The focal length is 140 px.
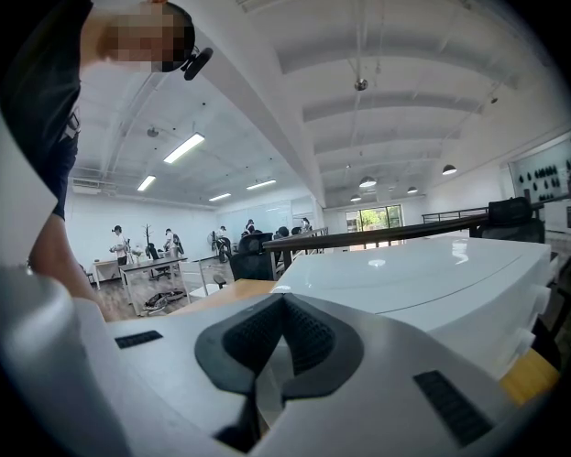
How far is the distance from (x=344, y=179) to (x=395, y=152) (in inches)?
104.20

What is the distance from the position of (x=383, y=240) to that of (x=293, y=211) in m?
5.198

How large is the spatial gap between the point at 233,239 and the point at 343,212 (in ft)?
16.937

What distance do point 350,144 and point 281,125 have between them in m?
3.752

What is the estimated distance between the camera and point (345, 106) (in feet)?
8.118

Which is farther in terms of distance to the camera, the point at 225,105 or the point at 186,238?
the point at 186,238

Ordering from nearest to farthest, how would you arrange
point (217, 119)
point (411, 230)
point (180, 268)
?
point (411, 230) < point (180, 268) < point (217, 119)

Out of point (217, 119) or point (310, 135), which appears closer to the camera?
point (217, 119)

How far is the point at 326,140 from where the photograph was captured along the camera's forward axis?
3850 mm

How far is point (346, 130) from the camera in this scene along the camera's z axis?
10.947 ft

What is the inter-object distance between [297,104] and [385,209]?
20.071 ft

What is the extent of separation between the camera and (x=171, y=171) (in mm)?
3984

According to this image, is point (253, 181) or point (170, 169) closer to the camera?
point (170, 169)

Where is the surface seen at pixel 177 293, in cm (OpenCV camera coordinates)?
(-231.0, 140.7, 235.7)

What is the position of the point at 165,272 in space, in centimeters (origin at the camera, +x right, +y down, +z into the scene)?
(-400.2, 149.2, 364.3)

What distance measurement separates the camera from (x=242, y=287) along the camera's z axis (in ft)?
2.816

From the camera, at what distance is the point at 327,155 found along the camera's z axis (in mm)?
4600

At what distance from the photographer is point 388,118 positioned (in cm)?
261.8

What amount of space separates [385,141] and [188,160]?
6.533 meters

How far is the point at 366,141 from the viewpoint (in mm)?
3714

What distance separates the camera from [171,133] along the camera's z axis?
2364 millimetres

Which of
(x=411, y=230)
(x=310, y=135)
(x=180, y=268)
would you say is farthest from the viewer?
(x=310, y=135)

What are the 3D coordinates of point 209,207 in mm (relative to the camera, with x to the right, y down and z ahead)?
(-3639, -999, 6071)
